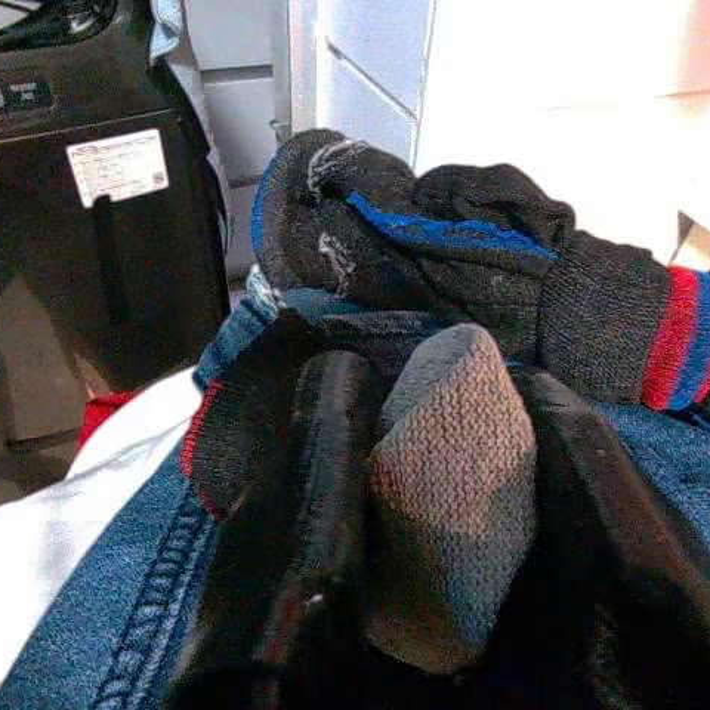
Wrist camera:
- how wide would u say the white label is
Round it. Don't use digits.
- Six centimetres.
- I want to know how far the white label is from the camera. Round it. Don't use digits.
- Forty-five centimetres.
